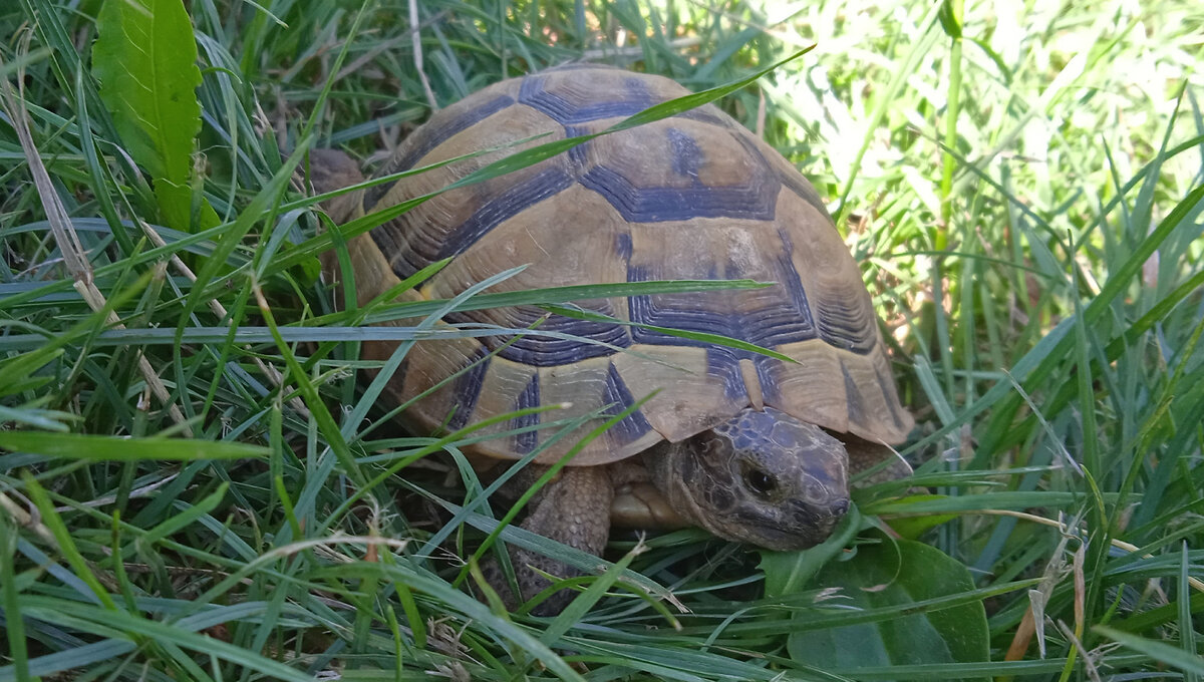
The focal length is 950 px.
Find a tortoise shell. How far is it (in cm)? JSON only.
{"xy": [622, 240], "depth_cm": 23.9}
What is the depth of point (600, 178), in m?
0.25
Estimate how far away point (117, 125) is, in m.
0.20
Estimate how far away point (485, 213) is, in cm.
25.1
